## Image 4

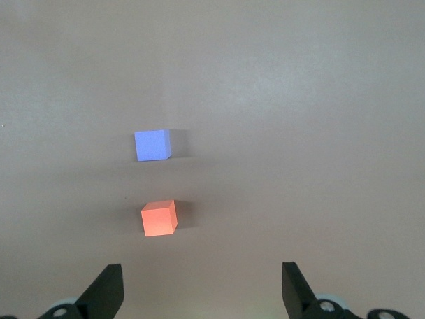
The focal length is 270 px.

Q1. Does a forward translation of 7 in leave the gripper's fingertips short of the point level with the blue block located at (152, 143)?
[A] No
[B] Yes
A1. [B] Yes

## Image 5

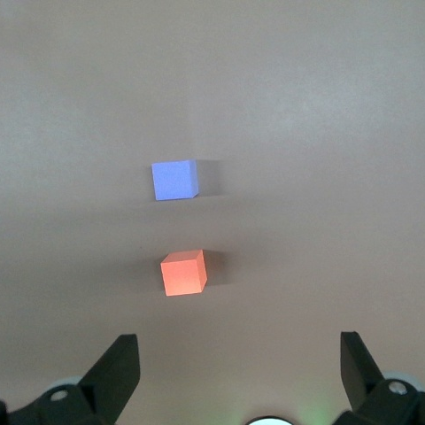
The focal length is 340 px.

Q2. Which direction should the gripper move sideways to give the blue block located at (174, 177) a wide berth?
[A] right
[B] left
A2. [A] right

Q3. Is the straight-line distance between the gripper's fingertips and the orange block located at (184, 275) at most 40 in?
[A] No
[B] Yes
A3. [B] Yes

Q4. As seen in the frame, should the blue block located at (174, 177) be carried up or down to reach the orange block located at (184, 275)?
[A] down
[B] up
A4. [A] down

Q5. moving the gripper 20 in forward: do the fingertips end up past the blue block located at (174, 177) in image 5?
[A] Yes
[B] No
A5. [A] Yes

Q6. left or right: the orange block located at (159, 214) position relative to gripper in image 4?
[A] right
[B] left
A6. [B] left

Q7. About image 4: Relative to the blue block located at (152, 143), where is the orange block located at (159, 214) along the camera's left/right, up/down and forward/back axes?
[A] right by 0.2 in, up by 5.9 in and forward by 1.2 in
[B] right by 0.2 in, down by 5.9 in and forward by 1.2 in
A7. [B] right by 0.2 in, down by 5.9 in and forward by 1.2 in

